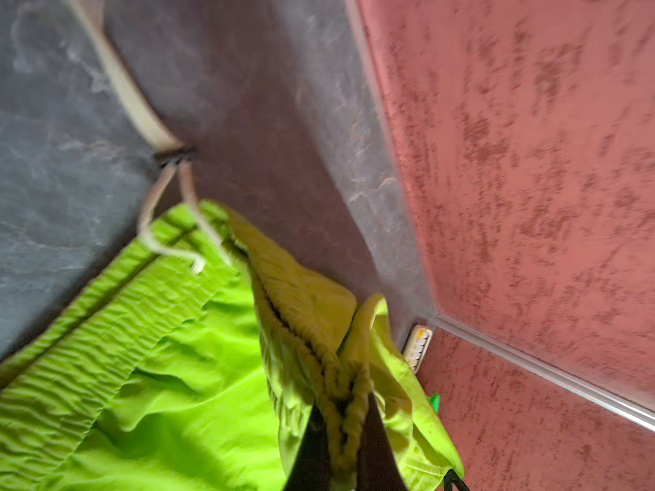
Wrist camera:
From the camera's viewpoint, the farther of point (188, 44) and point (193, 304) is point (193, 304).
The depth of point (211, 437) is 243 millimetres.
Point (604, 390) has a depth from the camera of 694 millimetres.
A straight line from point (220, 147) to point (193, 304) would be 108 millimetres long.
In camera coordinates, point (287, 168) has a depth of 255 millimetres.
